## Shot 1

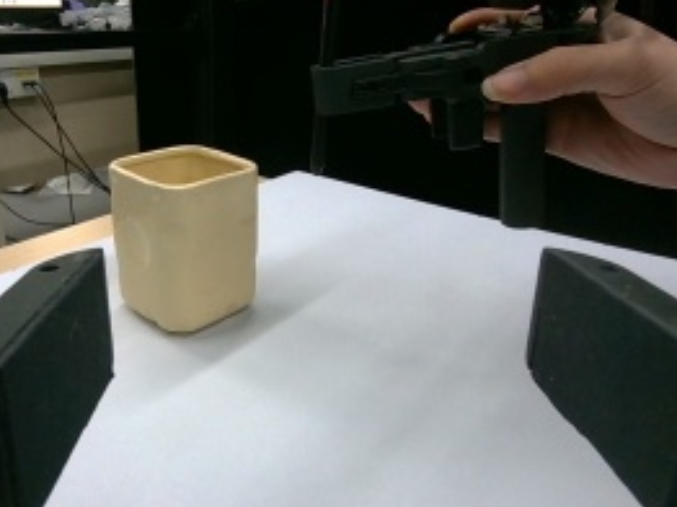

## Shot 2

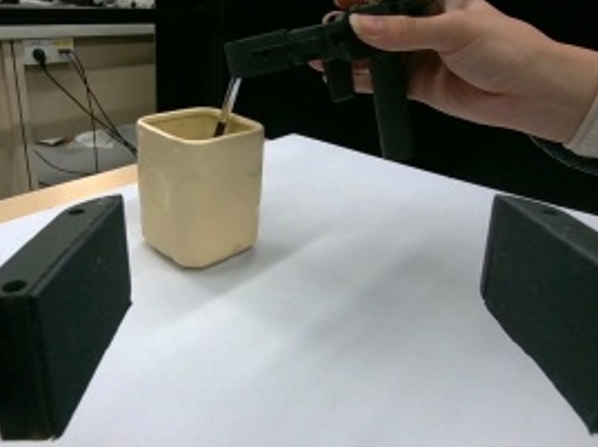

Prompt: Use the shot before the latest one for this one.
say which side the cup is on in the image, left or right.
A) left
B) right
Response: A) left

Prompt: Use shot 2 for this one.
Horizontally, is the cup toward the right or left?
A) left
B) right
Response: A) left

